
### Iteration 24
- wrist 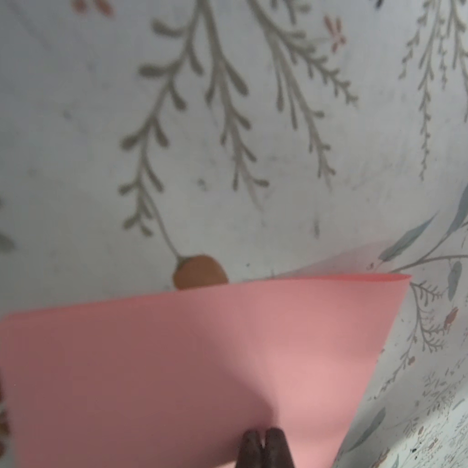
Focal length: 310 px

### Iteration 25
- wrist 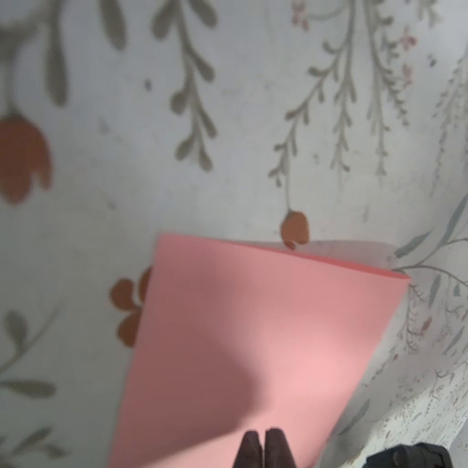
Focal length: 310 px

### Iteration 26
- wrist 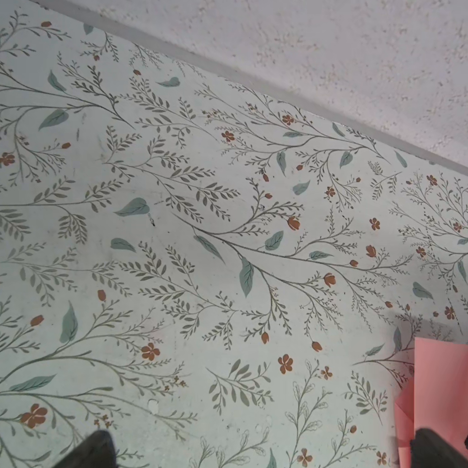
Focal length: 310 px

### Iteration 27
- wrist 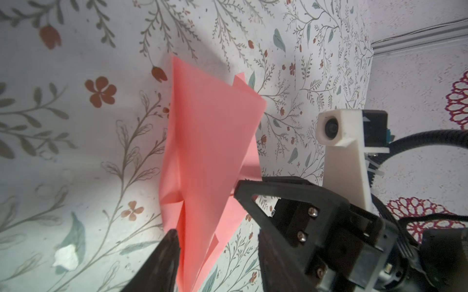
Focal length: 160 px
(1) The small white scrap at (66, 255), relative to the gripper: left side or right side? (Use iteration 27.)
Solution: Left.
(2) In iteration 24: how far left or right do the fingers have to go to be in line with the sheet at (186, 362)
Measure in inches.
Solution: Left by 0.7 inches.
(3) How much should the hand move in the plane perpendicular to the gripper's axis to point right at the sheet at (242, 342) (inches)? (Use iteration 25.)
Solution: Left by 0.2 inches; up by 1.3 inches.
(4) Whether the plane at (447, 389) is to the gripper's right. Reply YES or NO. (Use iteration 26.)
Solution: YES.
